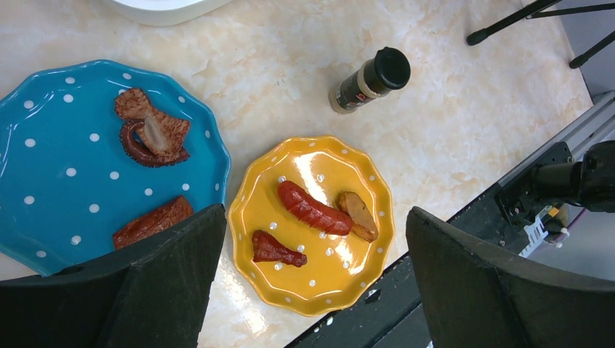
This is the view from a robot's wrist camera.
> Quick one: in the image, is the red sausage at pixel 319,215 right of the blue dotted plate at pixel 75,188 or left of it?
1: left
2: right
2
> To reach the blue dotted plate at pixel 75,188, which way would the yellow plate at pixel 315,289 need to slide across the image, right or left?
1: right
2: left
2
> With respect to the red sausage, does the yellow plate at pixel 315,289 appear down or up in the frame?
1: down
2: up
1
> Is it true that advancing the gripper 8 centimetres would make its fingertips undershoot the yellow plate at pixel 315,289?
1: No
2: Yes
1
